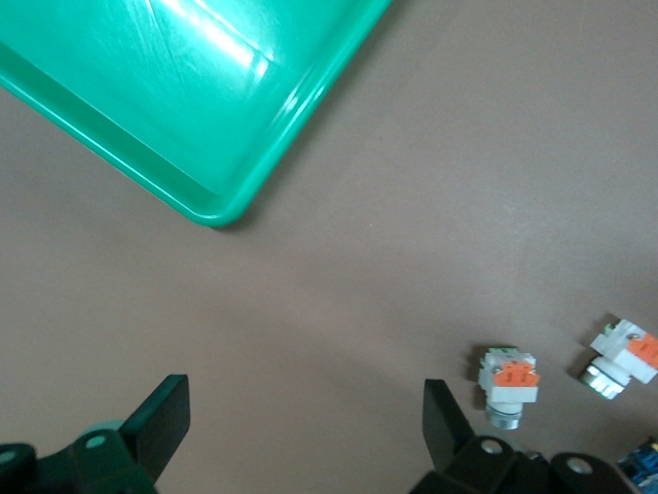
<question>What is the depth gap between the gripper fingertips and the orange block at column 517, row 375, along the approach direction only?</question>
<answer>Estimated 0.147 metres.</answer>
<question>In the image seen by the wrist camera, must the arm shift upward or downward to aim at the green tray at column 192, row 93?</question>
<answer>I'd say up.</answer>
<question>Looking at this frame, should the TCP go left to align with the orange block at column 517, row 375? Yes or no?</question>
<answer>no</answer>
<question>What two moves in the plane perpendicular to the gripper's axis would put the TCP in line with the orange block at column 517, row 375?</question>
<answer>Go 0.157 metres right and 0.049 metres down.</answer>
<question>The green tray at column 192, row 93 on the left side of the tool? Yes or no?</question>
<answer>yes</answer>
